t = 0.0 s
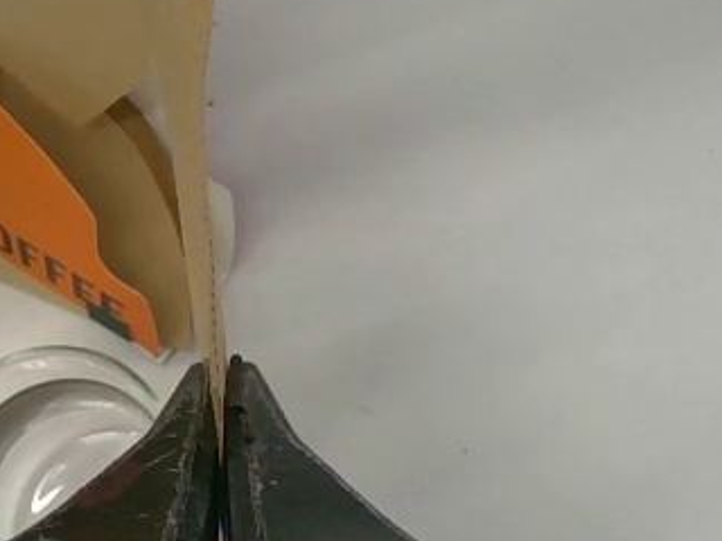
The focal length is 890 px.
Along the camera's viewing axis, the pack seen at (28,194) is 33 cm out.
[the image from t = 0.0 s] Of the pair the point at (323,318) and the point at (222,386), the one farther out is the point at (323,318).
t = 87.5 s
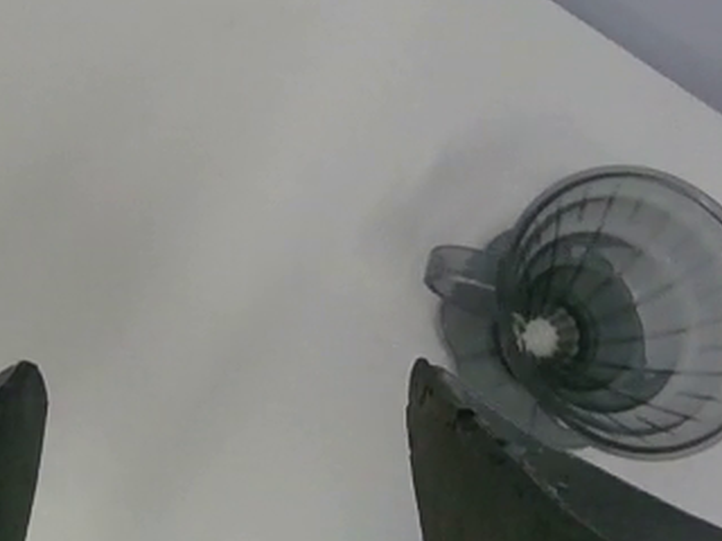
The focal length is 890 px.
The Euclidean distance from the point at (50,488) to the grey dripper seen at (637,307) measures 25 cm.
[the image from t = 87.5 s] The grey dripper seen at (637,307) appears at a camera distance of 38 cm.
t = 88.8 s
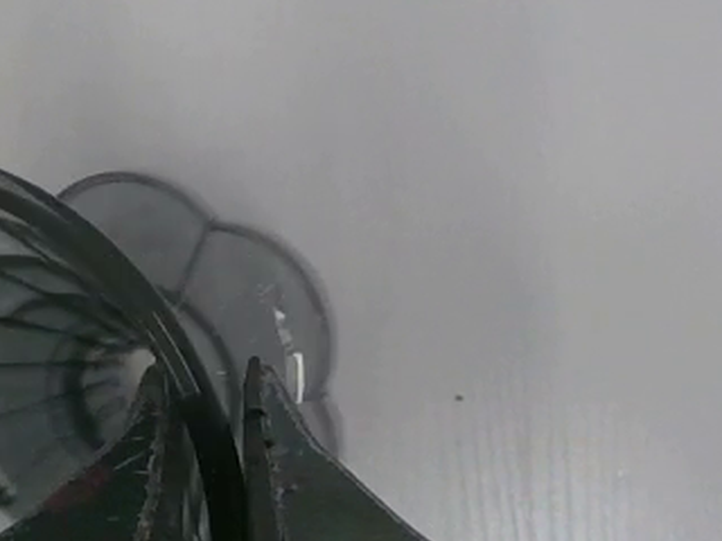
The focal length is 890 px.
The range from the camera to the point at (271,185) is 22 cm.
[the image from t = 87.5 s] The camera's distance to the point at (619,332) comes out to 38 cm.
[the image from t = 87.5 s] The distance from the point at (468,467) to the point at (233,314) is 27 cm.
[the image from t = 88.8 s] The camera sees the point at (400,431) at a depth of 22 cm.
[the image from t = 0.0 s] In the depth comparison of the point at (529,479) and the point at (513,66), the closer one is the point at (529,479).
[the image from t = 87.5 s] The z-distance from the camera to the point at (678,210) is 35 cm.
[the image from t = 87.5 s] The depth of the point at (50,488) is 34 cm.
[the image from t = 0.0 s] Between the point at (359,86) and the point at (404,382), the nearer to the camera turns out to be the point at (404,382).
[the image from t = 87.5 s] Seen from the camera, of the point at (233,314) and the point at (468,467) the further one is the point at (233,314).
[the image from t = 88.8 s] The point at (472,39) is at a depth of 23 cm.
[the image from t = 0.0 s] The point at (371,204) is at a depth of 44 cm.
